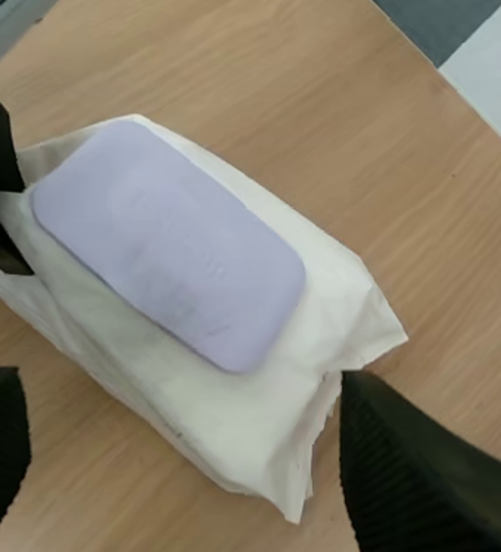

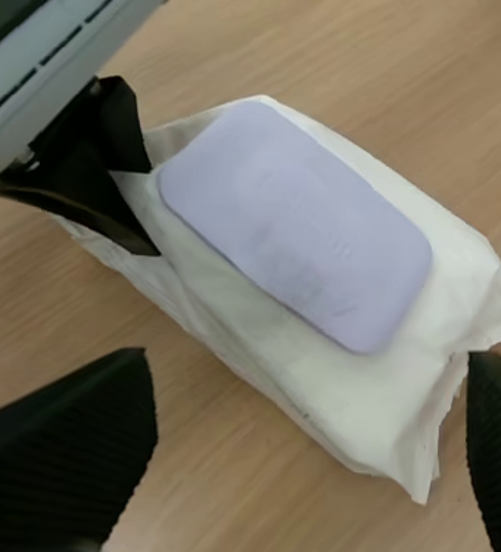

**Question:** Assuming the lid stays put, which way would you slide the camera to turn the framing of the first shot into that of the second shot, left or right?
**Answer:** left

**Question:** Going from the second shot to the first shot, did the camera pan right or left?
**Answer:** right

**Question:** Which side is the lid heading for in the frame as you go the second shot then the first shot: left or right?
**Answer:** left

